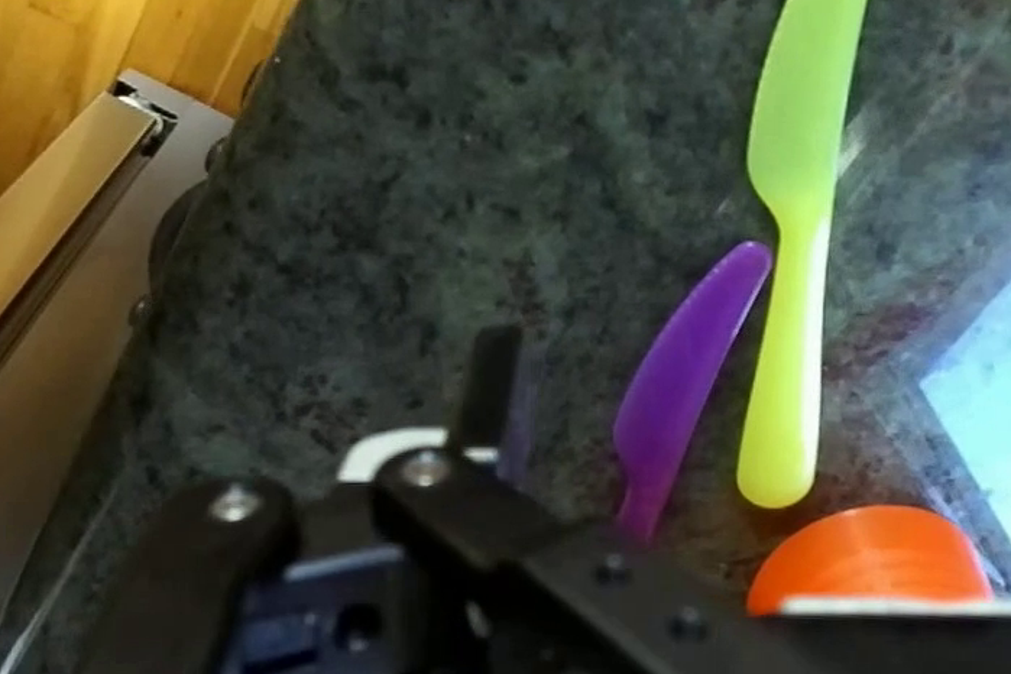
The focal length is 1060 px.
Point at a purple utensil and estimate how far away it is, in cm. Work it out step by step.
Position in the image: (655, 420)
Opposite edges: (640, 364), (707, 394)
Apparent size = √((707 - 640)² + (394 - 364)²) = 73 px
Physical size ≈ 2.1 cm
Depth = focal length × physical size / apparent size = 1060 × 2.1 / 73 = 30.5 cm
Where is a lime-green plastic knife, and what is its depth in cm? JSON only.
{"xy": [797, 120], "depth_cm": 25.9}
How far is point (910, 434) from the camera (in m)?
0.312
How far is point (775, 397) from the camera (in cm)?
29.4
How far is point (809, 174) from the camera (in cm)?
26.6
